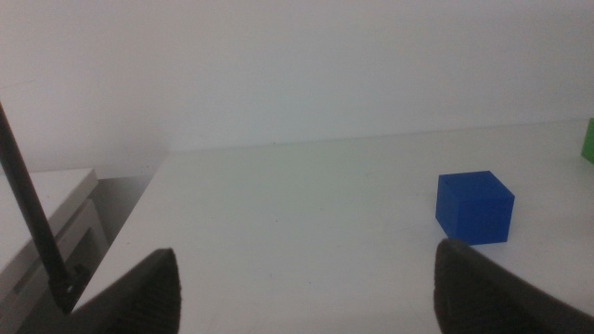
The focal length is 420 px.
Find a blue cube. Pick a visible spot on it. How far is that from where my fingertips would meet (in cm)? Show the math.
Where the fingertips would meet: at (310, 276), depth ≈ 11.9 cm
Blue cube: at (473, 206), depth ≈ 37.4 cm
Ahead = object depth − fingertip depth = 37.4 − 11.9 = 25.5 cm
Right of the fingertips ≈ 15.3 cm
Down from the fingertips ≈ 0.4 cm
Total distance = √(ahead² + right² + down²) = √(25.5² + 15.3² + 0.4²) = 29.7 cm
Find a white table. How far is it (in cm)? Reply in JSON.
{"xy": [279, 242], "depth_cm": 43.0}
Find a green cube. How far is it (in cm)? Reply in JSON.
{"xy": [589, 142], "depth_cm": 52.7}
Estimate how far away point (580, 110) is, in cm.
63.9
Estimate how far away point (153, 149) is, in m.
0.670
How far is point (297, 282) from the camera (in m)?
0.373
